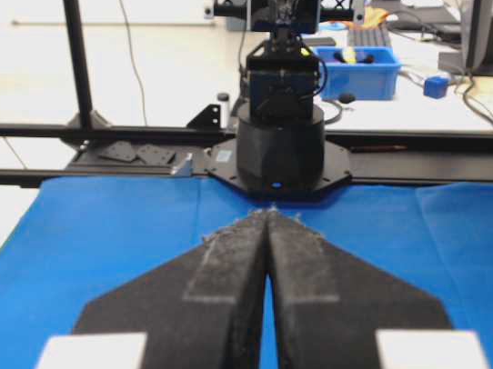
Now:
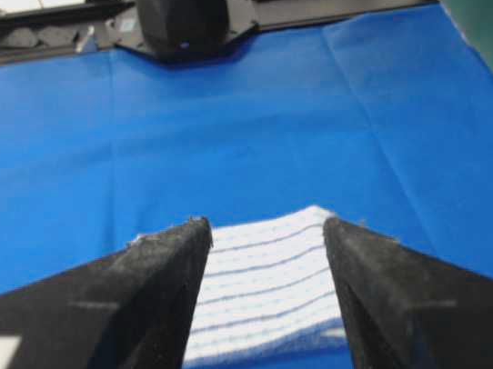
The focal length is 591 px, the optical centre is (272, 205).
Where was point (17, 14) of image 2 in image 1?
[122, 127]
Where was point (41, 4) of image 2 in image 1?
[145, 123]
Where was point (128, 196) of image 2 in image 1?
hidden
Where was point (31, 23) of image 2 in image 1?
[132, 138]
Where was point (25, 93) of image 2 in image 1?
[113, 205]
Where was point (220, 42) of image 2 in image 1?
[312, 187]
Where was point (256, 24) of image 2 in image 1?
[349, 175]
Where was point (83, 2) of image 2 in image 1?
[185, 126]
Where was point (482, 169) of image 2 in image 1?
out of view
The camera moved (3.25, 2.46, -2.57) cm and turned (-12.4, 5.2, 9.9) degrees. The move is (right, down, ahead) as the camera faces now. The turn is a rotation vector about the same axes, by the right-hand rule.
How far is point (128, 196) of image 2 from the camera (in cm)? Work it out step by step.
Match in image 1: hidden, so can't triangulate
Depth ≈ 60.8 cm
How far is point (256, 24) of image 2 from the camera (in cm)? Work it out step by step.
Match in image 1: (349, 175)
Lens distortion: small
Without the rotation = (349, 175) rotated by (12.4, -5.2, -9.9) degrees = (279, 36)
Parallax in x = 279 - 256 = 23 px
Pixels from centre = 279 - 272 = 7 px
Depth = (focal length * move right - pixels from centre * move ahead) / parallax = (591 * 3.25 - 7 * (-2.57)) / 23 = (1920.75 - (-17.99)) / 23 = 1938.74 / 23 = 84.3 cm
